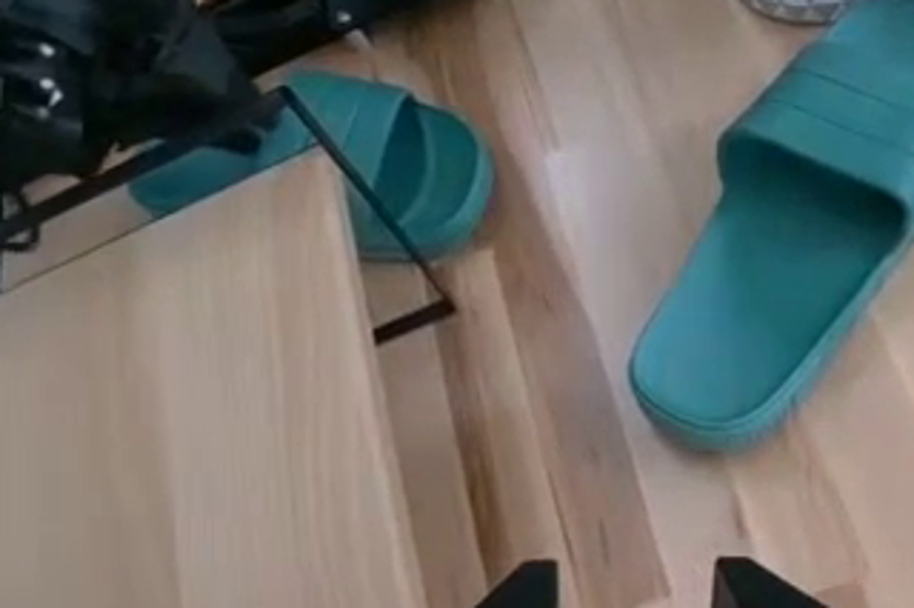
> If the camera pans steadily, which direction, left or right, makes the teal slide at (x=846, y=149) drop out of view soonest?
left
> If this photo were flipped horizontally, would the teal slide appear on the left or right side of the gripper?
left
